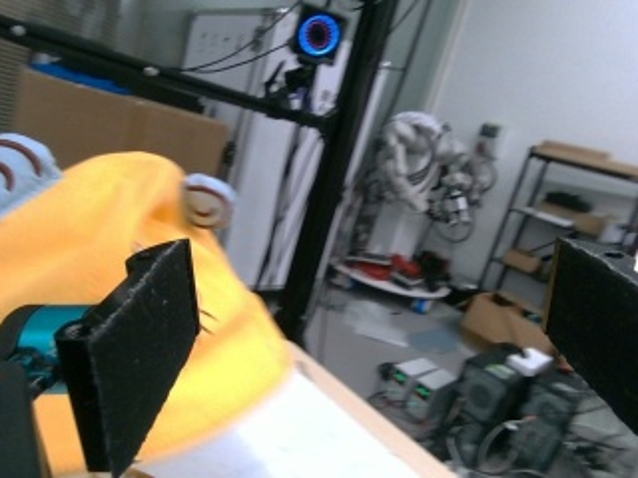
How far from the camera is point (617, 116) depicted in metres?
2.834

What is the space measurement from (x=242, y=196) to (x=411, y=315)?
155.8 cm

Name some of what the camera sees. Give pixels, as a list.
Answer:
- hat (52, 261)

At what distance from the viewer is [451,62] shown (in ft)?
12.121

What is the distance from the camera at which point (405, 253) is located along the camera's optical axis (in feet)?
10.733

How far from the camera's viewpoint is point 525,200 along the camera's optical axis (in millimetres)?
3251

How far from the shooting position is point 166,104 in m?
1.874

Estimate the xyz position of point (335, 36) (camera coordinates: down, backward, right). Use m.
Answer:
(-0.528, -1.126, 0.044)

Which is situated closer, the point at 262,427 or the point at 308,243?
the point at 262,427

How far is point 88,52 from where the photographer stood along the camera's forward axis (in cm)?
91.8

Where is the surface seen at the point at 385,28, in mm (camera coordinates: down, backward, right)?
(-628, -1286, 199)

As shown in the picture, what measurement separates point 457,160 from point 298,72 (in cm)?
242.0

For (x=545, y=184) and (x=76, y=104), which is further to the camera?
(x=545, y=184)

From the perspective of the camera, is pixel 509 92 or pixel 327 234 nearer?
pixel 327 234

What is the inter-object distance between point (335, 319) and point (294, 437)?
2048 millimetres

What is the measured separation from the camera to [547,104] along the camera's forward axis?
3.144 metres

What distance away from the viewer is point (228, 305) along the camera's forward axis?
9.12 inches

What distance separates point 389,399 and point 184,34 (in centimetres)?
221.4
